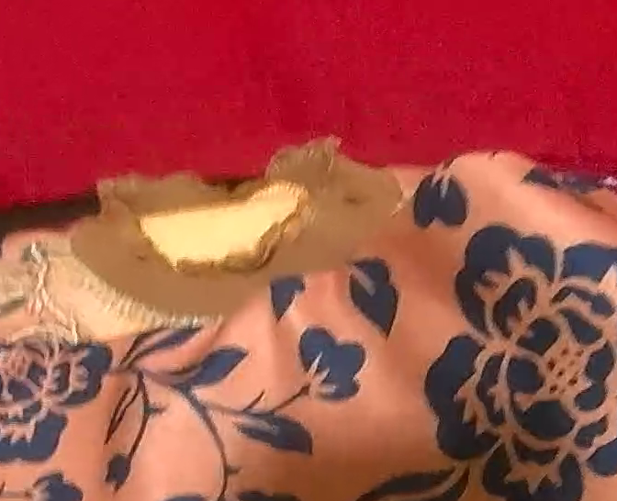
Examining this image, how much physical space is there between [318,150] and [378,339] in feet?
0.414

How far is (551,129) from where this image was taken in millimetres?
327

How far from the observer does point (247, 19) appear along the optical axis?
1.180ft

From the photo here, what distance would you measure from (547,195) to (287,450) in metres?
0.108

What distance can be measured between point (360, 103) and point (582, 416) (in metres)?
0.269

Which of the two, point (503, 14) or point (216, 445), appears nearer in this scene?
point (216, 445)

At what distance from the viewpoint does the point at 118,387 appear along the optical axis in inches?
7.51

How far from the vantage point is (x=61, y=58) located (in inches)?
14.53

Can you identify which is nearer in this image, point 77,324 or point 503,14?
point 77,324

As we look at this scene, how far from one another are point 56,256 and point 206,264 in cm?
8.8

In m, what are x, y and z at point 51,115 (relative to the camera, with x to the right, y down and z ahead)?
(-0.180, -0.108, 0.371)

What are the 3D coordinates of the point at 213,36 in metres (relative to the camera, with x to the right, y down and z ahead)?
(-0.062, -0.150, 0.362)

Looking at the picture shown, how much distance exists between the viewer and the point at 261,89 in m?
0.362

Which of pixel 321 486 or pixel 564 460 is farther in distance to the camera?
pixel 321 486

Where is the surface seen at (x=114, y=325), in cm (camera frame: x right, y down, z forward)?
(-8.4, 3.0, 23.3)

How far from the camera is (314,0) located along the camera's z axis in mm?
353

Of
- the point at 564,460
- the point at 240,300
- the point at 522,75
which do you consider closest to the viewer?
the point at 564,460

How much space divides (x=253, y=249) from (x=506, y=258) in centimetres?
11.4

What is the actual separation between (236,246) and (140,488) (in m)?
0.115

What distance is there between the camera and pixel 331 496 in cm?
14.1

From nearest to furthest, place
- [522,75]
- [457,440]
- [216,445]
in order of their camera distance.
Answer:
1. [457,440]
2. [216,445]
3. [522,75]

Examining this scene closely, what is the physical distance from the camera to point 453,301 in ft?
0.530

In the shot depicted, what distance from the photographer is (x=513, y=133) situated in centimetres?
33.3
